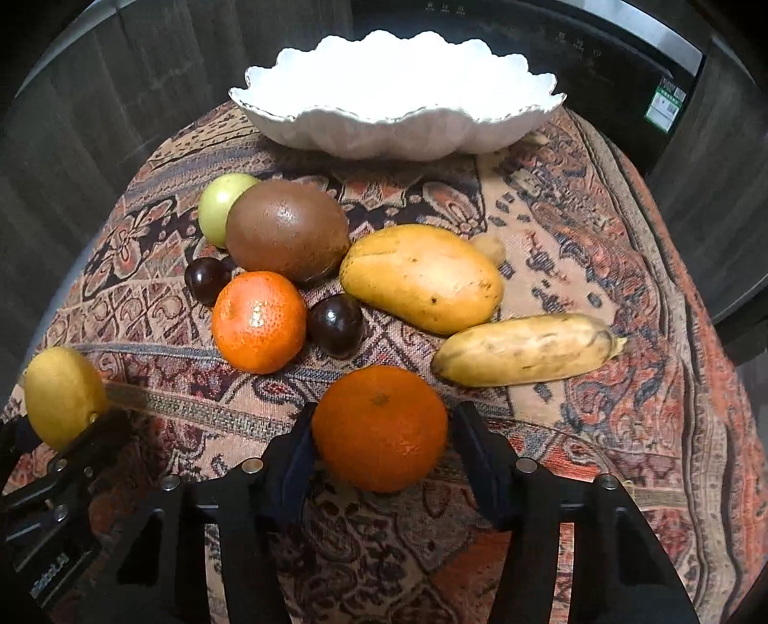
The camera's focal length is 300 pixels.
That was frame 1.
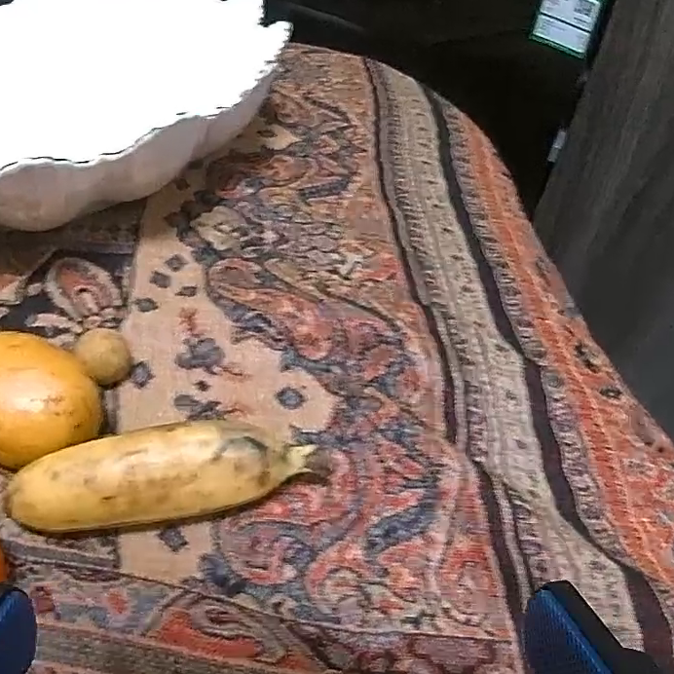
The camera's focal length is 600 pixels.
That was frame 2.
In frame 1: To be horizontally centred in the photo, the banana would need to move left.
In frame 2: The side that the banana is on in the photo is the left.
